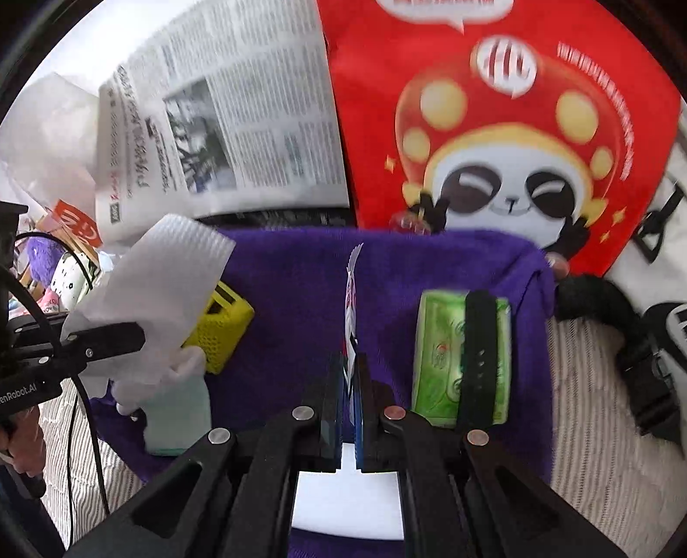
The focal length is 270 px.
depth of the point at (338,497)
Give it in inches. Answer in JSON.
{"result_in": 3.6}

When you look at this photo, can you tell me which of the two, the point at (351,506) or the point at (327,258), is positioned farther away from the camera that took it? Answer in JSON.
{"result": "point at (327,258)"}

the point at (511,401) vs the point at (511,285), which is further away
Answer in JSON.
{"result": "point at (511,285)"}

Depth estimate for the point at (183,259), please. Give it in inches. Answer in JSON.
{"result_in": 4.8}

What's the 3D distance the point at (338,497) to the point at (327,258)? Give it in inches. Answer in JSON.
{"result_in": 6.2}

